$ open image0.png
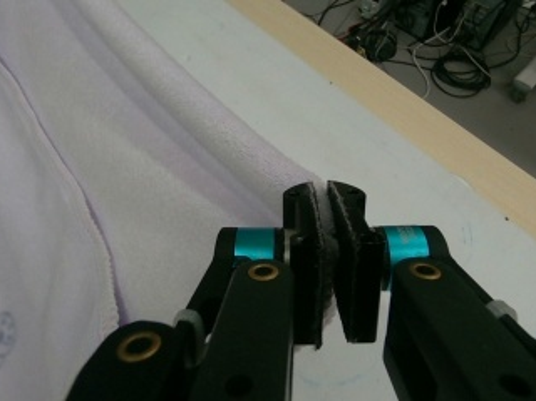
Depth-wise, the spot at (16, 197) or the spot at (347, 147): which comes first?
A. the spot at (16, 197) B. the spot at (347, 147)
A
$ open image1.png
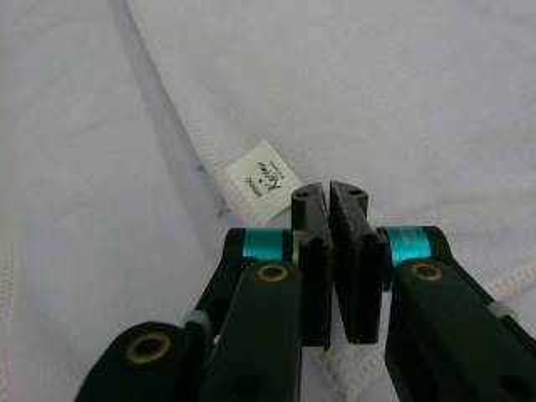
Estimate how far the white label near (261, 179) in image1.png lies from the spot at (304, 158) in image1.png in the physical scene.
0.021m
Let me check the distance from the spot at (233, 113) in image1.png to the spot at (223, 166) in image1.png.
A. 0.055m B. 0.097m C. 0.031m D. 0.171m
C
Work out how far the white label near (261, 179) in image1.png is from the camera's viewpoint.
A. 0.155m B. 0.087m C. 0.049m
A
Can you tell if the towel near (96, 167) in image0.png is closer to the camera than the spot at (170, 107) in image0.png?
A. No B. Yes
A
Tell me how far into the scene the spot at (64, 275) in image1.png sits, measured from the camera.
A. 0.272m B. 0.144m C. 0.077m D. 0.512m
B
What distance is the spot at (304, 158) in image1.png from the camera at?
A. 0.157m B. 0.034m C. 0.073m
A
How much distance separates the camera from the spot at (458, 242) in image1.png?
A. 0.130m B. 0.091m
A
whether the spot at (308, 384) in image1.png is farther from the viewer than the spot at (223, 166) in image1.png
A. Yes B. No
B
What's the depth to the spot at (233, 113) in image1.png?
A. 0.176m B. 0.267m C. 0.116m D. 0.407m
A
